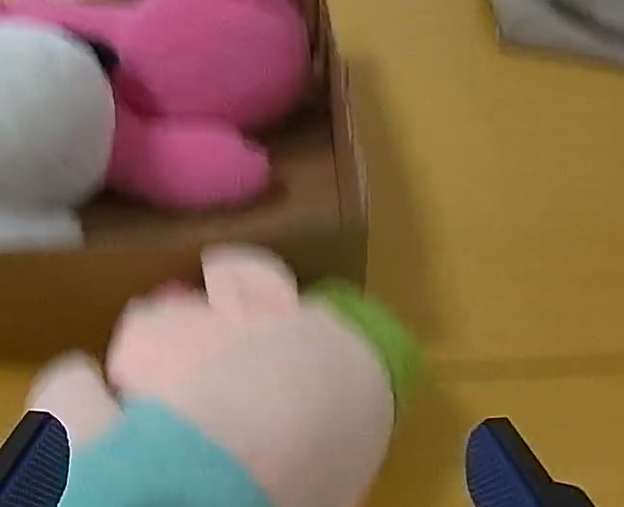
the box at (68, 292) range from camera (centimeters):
24
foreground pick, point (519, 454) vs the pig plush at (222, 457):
point (519, 454)
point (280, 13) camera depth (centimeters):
35
